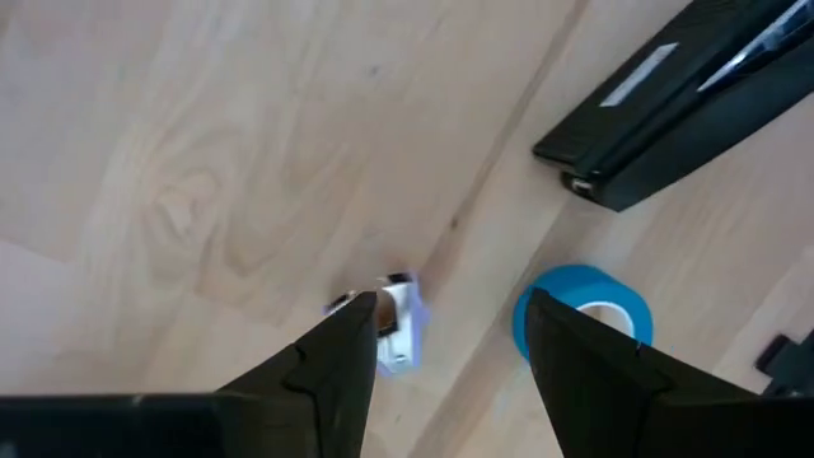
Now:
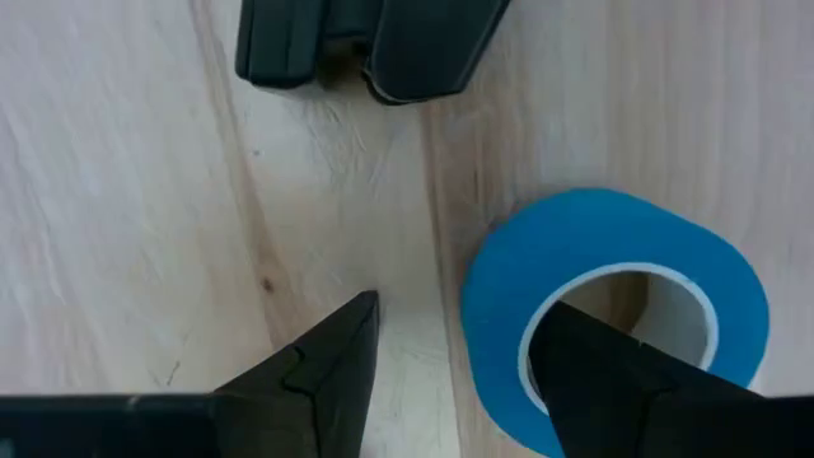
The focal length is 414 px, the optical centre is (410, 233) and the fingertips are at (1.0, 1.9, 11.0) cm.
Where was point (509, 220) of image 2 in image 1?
[549, 272]
